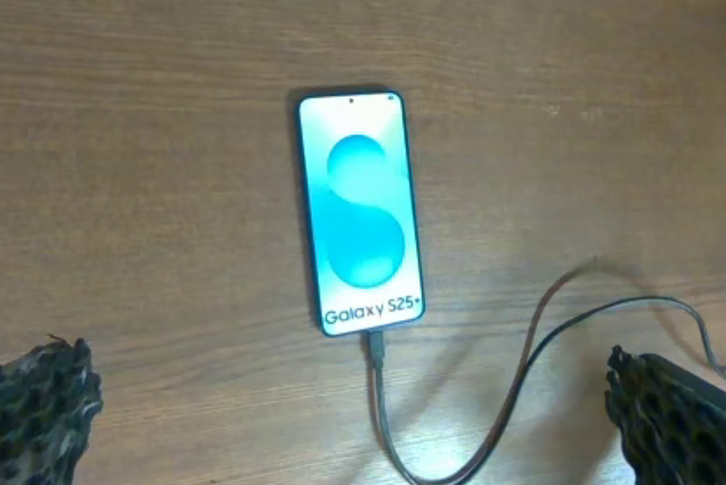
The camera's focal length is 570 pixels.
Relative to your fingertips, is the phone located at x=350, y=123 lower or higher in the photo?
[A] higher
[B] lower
A

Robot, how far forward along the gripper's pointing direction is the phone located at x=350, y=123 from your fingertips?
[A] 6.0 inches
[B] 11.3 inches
B

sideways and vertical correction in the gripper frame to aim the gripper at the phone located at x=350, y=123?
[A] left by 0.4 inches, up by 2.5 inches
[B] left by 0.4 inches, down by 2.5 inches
B

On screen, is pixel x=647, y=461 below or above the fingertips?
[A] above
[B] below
B

